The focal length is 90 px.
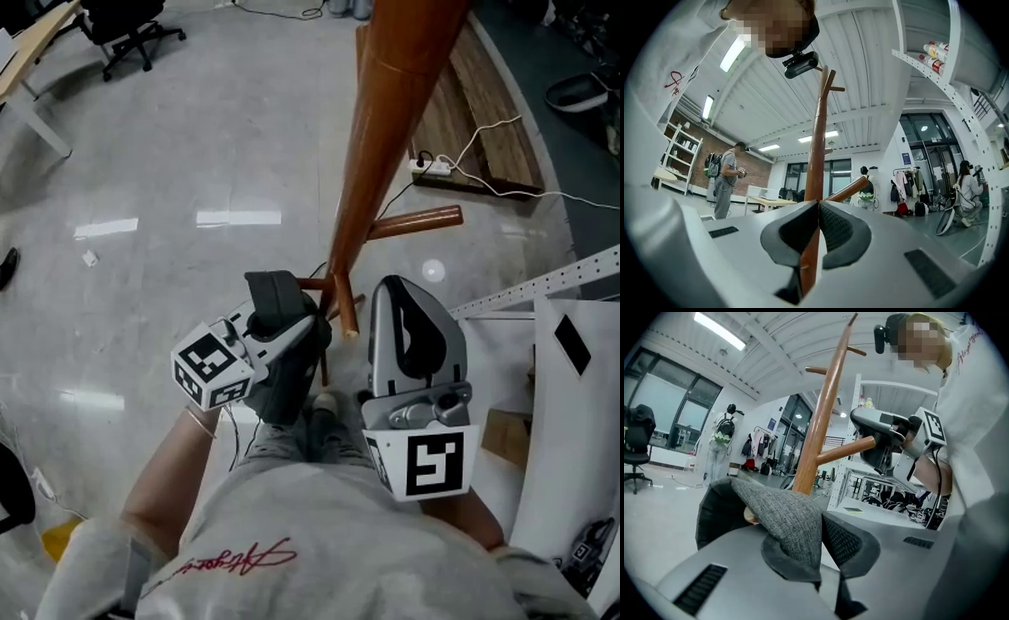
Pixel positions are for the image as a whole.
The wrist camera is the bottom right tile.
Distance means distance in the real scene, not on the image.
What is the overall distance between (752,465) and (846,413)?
5.69m

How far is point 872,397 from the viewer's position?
857 millimetres

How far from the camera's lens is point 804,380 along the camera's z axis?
1731 mm

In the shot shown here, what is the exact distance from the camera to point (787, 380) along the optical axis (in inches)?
73.46

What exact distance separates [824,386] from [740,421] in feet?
9.96

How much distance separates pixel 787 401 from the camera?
13.158 feet

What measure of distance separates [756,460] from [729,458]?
34.30 inches

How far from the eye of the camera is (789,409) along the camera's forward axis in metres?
4.20

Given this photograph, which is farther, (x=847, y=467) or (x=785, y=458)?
(x=785, y=458)

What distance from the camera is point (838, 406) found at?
4896mm

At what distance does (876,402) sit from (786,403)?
13.229 feet

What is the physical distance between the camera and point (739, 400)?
2.08m

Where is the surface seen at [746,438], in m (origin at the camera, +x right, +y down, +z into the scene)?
(-2.293, -0.897, 2.606)

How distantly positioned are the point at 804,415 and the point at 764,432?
3.21m

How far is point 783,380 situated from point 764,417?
1608mm

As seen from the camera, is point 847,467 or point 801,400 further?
point 801,400

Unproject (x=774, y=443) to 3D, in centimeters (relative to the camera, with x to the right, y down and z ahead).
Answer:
(-154.7, -86.2, 329.7)

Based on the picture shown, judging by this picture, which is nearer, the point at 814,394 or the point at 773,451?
the point at 773,451

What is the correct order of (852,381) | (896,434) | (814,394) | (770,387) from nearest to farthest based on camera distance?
1. (896,434)
2. (852,381)
3. (770,387)
4. (814,394)

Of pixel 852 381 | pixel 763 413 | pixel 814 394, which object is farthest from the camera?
pixel 814 394

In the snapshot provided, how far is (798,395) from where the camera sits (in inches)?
175.09

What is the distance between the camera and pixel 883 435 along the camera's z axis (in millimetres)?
150

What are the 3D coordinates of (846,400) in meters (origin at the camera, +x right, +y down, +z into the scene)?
(1.516, -3.371, 4.144)
